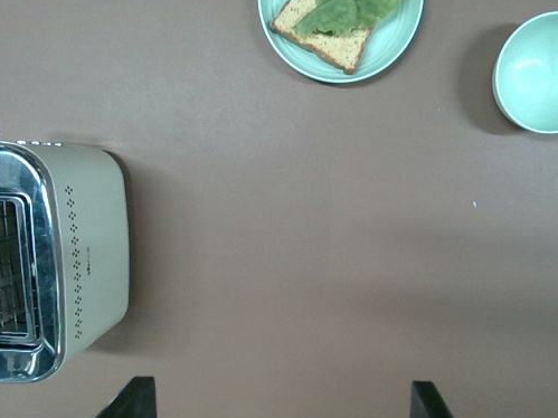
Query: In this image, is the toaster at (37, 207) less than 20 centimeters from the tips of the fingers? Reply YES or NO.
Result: NO
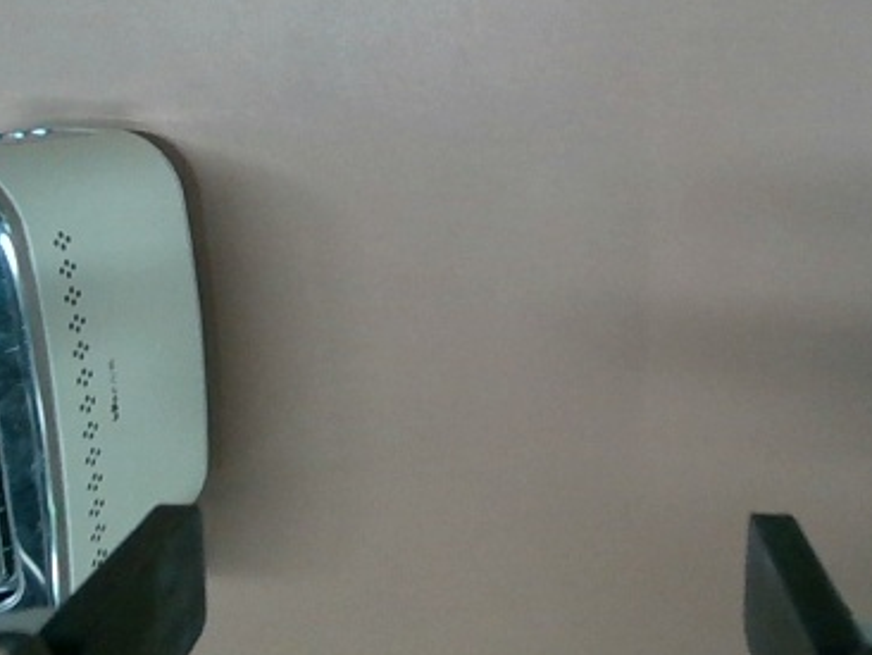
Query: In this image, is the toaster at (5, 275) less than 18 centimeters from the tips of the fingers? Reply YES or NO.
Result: NO
